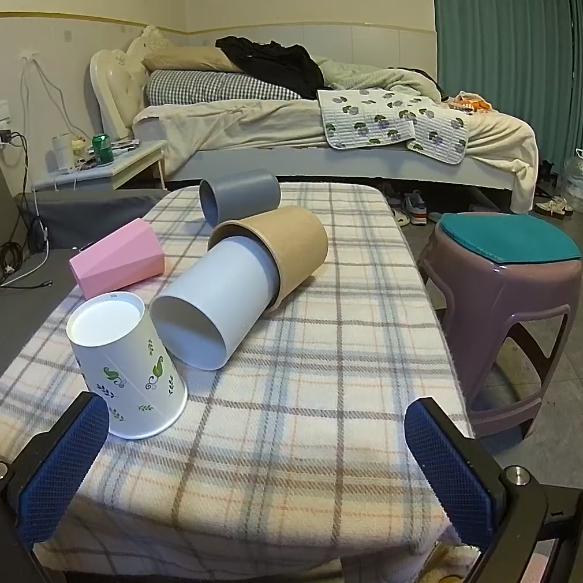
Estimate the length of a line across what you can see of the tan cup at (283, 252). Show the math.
Real size ≈ 7.8 cm
Edges: (246, 217), (309, 276)
Apparent size = √((309 - 246)² + (276 - 217)²) = 86 px
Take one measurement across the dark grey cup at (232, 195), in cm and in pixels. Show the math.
Real size ≈ 11.8 cm
Edges: (201, 205), (278, 182)
Apparent size = √((278 - 201)² + (205 - 182)²) = 80 px
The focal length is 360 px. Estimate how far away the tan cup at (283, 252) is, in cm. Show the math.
Depth = focal length × real size / apparent size = 360 × 7.8 / 86 = 32.7 cm
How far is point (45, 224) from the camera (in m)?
0.941
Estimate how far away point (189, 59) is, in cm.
158.4
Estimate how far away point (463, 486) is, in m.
0.065
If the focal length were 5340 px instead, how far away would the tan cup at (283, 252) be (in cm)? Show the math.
Depth = focal length × real size / apparent size = 5340 × 7.8 / 86 = 484.3 cm
